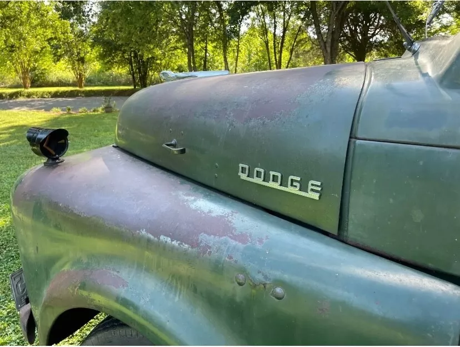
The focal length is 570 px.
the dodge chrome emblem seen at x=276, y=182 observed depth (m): 1.62
